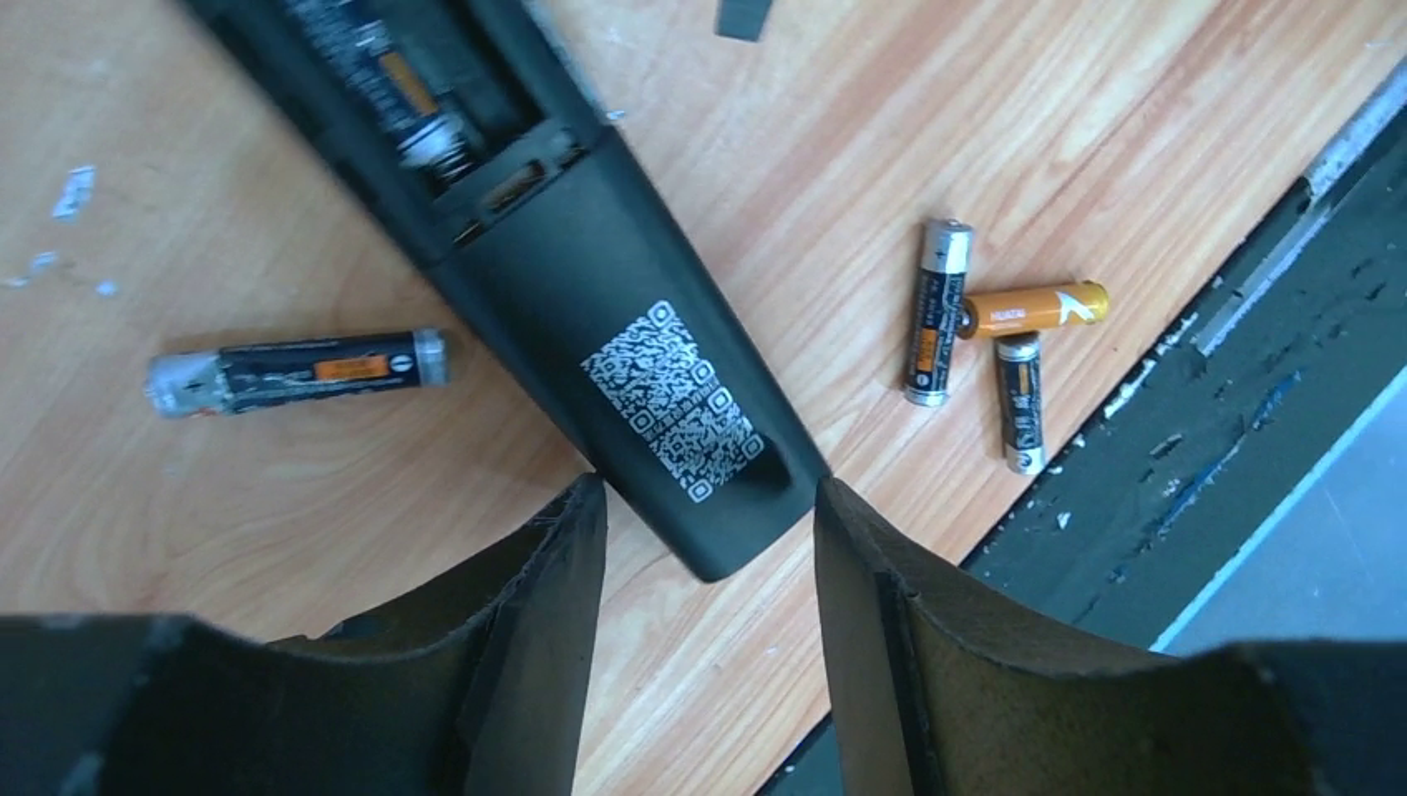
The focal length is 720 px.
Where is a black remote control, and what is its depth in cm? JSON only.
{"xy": [664, 332], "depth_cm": 12.6}
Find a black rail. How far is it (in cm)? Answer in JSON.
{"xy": [1261, 382], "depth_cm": 23.5}
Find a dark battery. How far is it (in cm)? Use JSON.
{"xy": [299, 368], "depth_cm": 11.3}
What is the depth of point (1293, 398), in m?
0.244
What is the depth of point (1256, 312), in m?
0.221
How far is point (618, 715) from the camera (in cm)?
18.3
